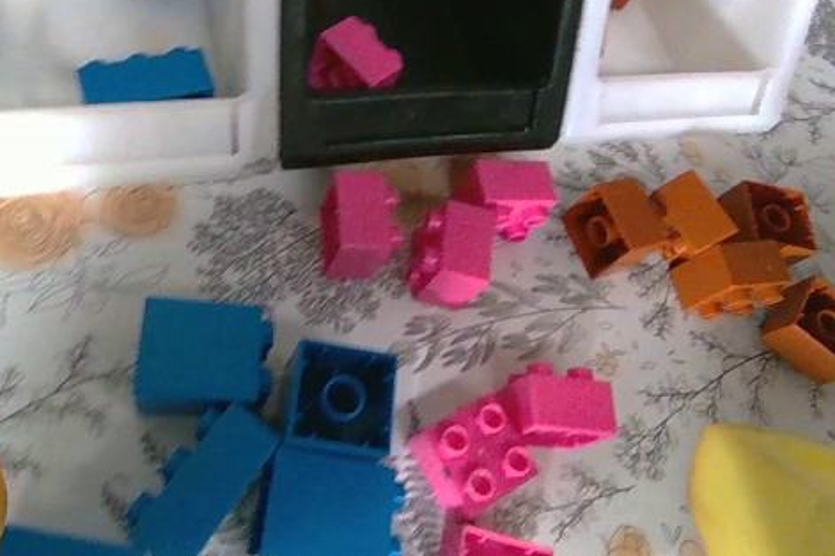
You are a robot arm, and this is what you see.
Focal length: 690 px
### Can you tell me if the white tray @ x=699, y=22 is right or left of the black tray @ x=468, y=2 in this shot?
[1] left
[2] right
2

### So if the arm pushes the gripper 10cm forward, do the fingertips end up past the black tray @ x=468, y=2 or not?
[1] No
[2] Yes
1

